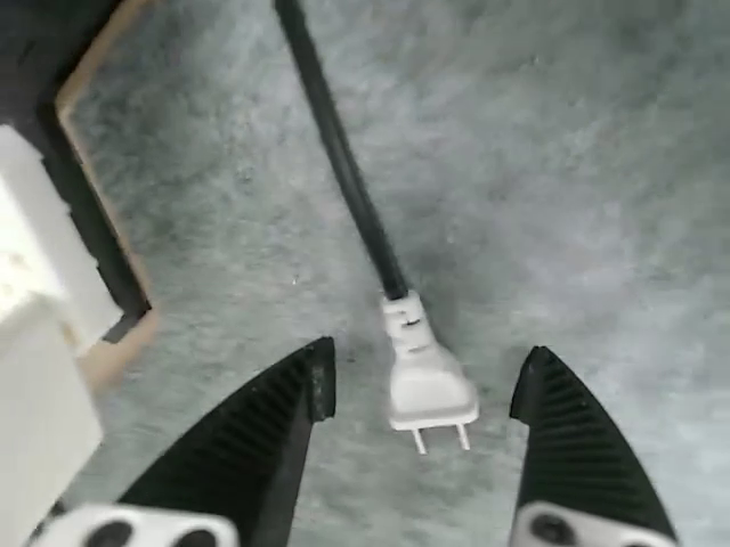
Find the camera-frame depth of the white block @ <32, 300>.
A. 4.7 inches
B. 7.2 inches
A
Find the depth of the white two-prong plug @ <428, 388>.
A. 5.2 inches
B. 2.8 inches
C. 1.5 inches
A
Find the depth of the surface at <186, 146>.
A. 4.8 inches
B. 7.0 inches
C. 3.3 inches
A
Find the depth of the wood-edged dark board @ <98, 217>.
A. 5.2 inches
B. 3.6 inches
A
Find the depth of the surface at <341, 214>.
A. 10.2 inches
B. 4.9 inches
B
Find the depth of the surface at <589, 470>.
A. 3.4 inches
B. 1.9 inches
A
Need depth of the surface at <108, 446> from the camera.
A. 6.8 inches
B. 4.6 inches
A
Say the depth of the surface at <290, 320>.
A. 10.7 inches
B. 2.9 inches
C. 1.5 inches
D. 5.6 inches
D
